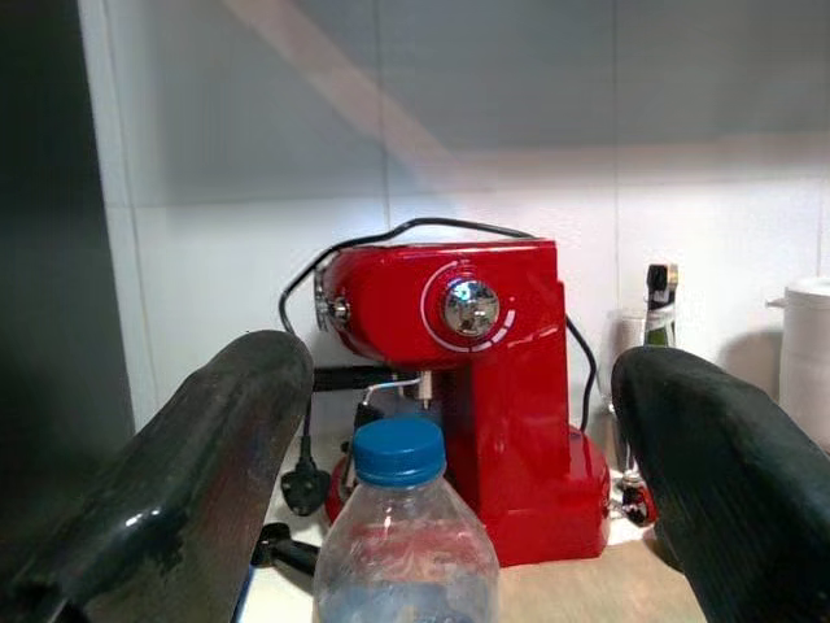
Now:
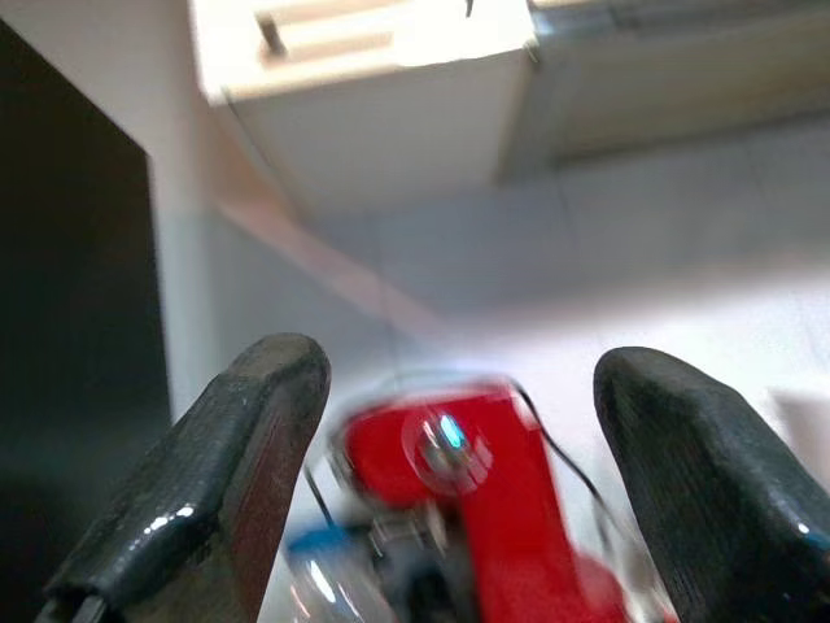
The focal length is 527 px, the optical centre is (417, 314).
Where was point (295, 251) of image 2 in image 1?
[272, 27]
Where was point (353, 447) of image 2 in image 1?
[348, 290]
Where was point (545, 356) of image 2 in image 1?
[554, 210]
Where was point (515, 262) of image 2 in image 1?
[542, 93]
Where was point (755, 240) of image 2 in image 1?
[805, 114]
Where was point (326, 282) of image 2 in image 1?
[310, 77]
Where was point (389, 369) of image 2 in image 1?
[378, 199]
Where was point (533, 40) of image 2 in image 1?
out of view
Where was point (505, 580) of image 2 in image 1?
[506, 451]
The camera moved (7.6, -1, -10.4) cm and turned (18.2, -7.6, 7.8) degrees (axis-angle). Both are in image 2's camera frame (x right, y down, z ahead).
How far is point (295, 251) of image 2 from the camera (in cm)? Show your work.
Match in image 1: (272, 27)
Lens distortion: small
With the camera's turn undone = (272, 27) rotated by (-18.2, 7.6, -7.8) degrees = (334, 236)
Disparity in x = 334 - 295 = 39 px
Pixels from centre = 334 - 417 = -83 px
Depth = (focal length × move right - pixels from centre × move ahead) / disparity = (527 × 7.6 - (-83) × (-10.4)) / 39 = (4005.2 - 863.2) / 39 = 3142 / 39 = 80.6 cm
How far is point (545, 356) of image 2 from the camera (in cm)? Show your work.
Match in image 1: (554, 210)
Lens distortion: small
With the camera's turn undone = (554, 210) rotated by (-18.2, 7.6, -7.8) degrees = (624, 355)
Disparity in x = 624 - 545 = 79 px
Pixels from centre = 624 - 417 = 207 px
Depth = (focal length × move right - pixels from centre × move ahead) / disparity = (527 × 7.6 - 207 × (-10.4)) / 79 = (4005.2 - (-2152.8)) / 79 = 6158 / 79 = 77.9 cm
